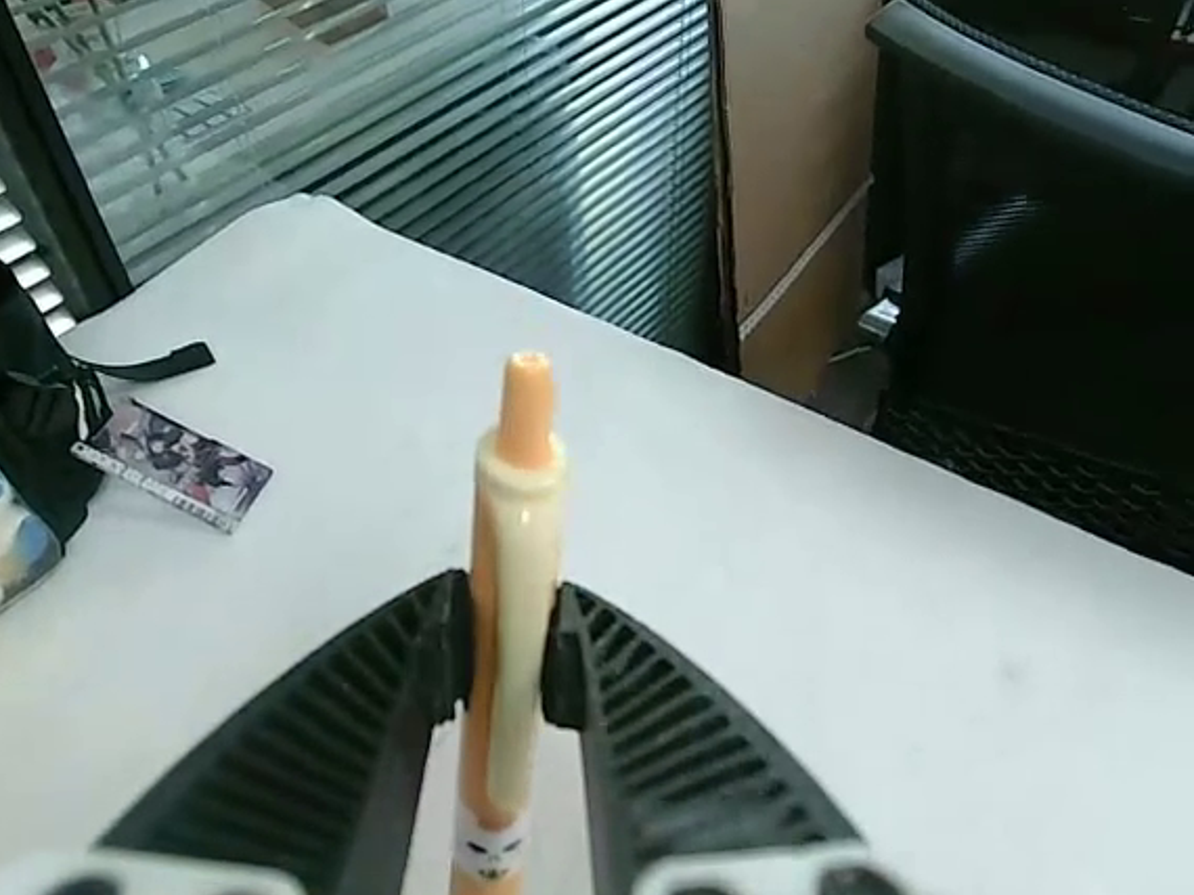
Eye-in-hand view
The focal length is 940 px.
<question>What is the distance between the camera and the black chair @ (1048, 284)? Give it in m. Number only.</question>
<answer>0.561</answer>
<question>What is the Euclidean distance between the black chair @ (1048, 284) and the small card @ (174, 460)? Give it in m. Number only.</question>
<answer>0.519</answer>
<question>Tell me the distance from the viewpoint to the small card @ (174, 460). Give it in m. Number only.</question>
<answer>0.539</answer>
